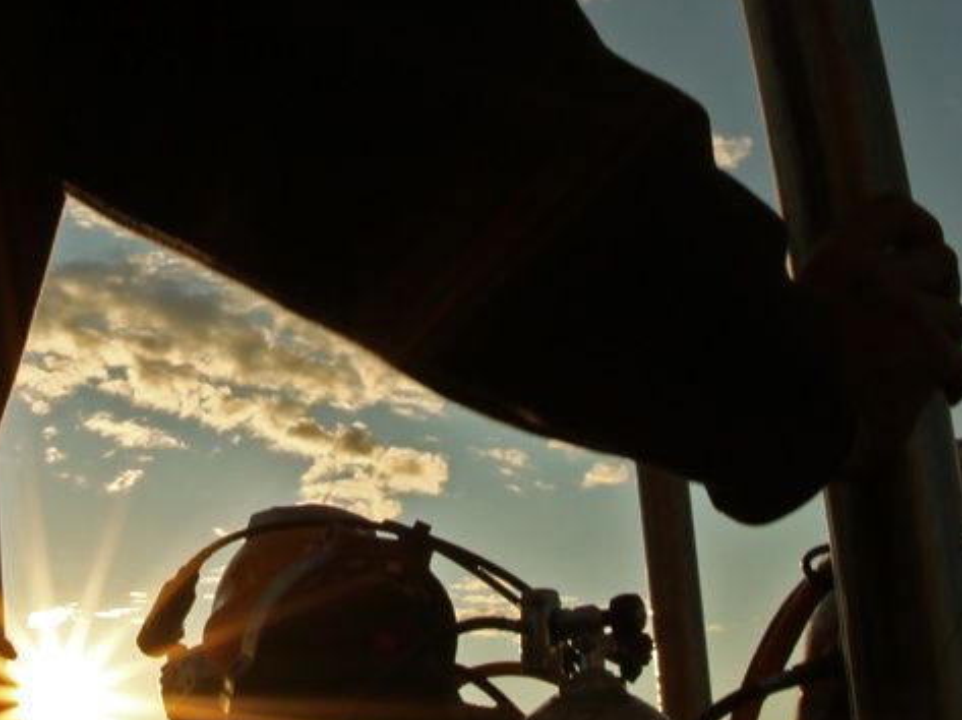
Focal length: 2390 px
The estimated depth of the dive helmet at (304, 619) from the camera is 2.83m.
